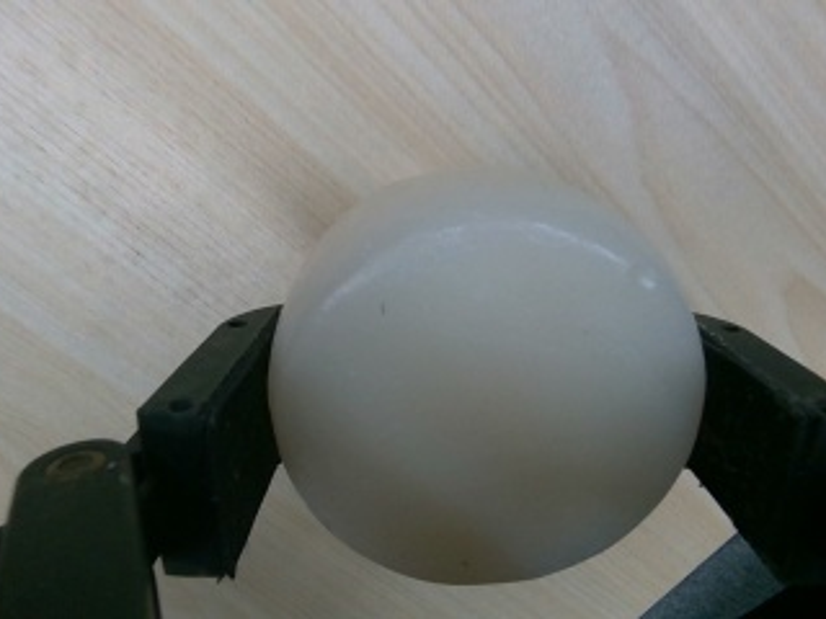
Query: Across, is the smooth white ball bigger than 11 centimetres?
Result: No.
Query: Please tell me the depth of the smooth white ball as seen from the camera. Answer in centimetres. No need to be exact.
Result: 7
